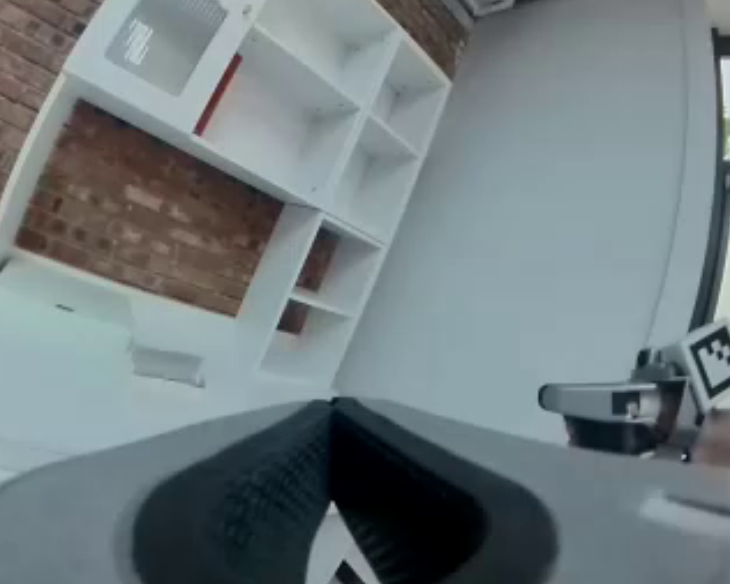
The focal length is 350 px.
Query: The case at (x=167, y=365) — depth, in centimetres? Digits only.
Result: 73.0
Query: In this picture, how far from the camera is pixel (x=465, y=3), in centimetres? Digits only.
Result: 144.4
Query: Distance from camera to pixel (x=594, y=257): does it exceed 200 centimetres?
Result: no
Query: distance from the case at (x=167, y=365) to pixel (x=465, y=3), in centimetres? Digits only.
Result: 209.7
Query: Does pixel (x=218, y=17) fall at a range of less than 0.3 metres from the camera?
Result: no
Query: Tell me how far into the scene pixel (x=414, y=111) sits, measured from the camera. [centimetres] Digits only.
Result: 117.0
